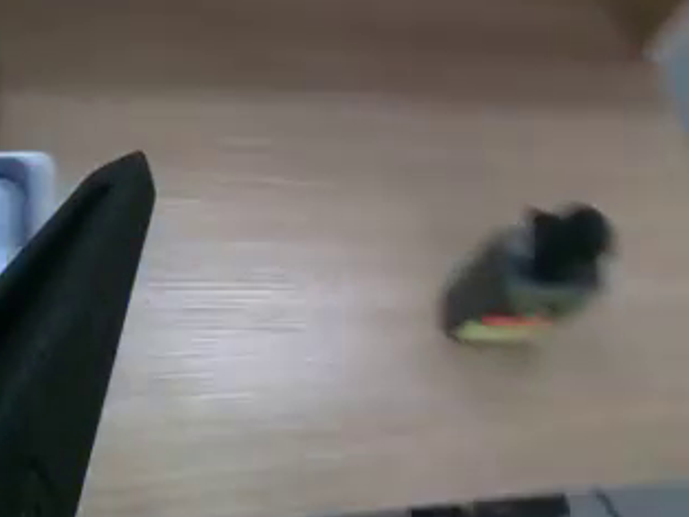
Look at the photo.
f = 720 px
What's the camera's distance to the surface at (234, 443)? I'd estimate 42.4 centimeters.
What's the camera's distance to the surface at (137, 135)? I'd estimate 47.7 centimeters.
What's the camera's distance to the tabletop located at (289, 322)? I'd estimate 45.9 centimeters.
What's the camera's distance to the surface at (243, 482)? I'd estimate 41.8 centimeters.
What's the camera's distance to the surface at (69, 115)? I'd estimate 47.0 centimeters.
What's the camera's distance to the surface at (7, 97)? I'd estimate 46.3 centimeters.
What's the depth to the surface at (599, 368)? Somewhere near 50.0 centimeters.
